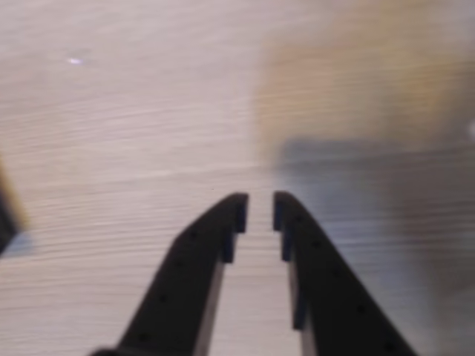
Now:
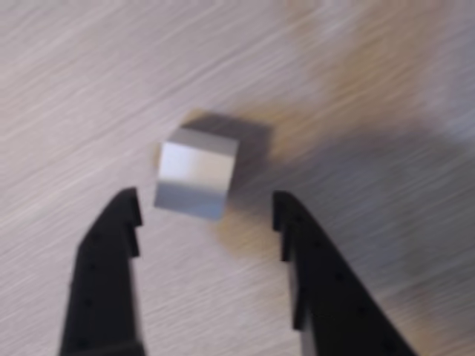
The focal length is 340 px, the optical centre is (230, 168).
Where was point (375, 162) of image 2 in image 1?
out of view
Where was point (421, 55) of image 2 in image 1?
out of view
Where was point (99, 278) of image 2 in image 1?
on the gripper
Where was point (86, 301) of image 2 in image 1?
on the gripper
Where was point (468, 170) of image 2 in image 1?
out of view
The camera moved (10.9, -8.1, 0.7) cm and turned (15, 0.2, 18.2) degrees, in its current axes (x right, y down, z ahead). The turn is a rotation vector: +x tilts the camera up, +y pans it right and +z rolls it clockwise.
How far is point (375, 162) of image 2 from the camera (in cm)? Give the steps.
Match in image 1: out of view, so can't triangulate
Depth by eye ~ 14.6 cm
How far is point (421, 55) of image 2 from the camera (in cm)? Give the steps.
Match in image 1: out of view, so can't triangulate
Depth by eye ~ 13.3 cm
